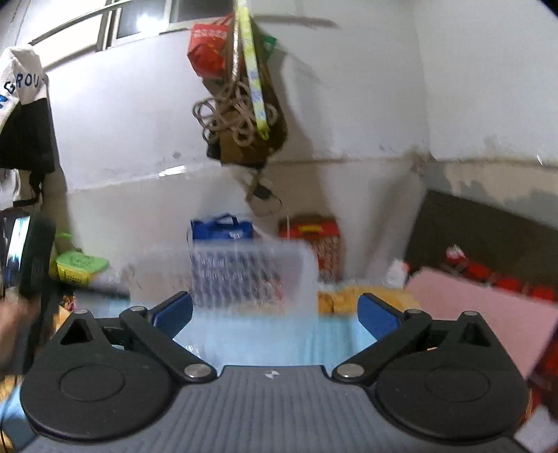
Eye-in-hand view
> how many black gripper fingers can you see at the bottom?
there are two black gripper fingers.
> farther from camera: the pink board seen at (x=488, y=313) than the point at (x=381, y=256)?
No
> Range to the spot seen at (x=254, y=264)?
357 mm
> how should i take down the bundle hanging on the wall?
support it from underneath while you unhook it, and watch for loose cords that could snag.
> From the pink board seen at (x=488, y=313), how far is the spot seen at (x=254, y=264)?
637 mm
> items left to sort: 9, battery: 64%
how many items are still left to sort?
there are 9 items left to sort.
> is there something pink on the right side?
yes, there's a flat pink panel on the right.
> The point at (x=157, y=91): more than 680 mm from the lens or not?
Yes
